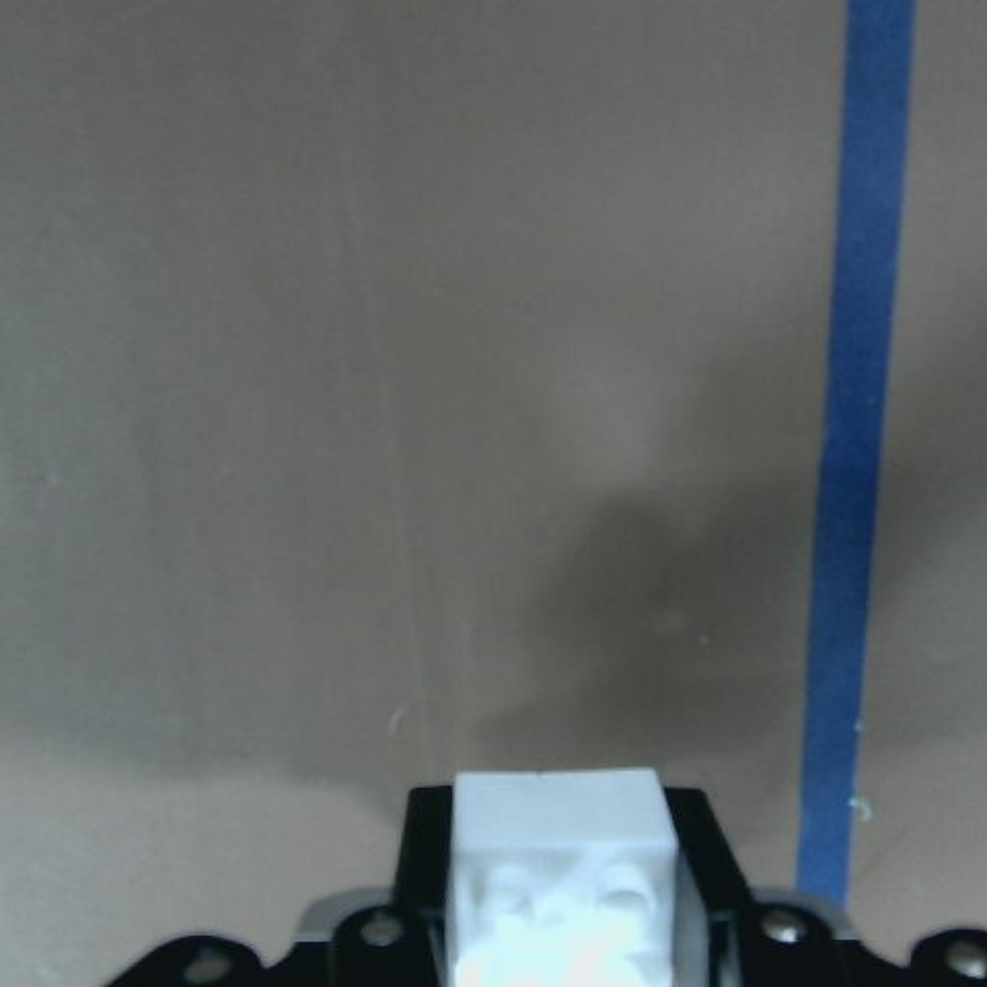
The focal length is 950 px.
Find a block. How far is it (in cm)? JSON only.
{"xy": [562, 854], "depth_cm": 12.3}
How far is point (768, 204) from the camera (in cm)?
14.7
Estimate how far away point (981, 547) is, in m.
0.17
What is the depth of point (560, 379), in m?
0.15
